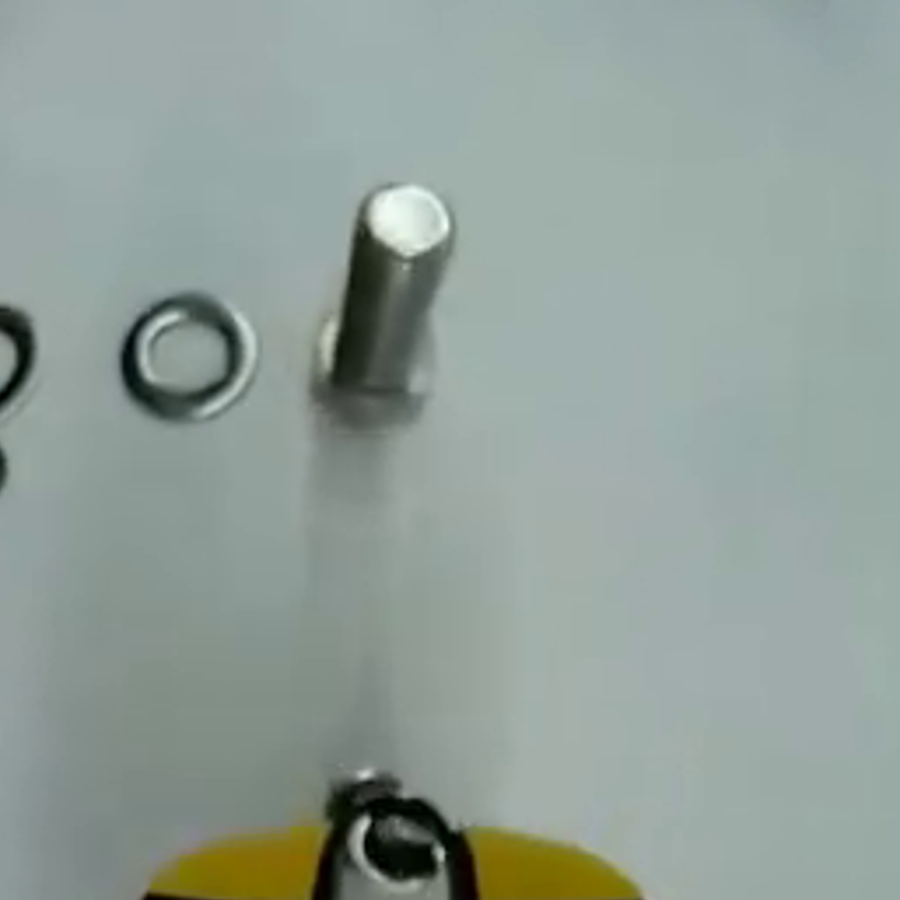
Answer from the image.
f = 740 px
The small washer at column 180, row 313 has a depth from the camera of 18.7 cm.
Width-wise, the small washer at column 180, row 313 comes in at 3.4 cm.
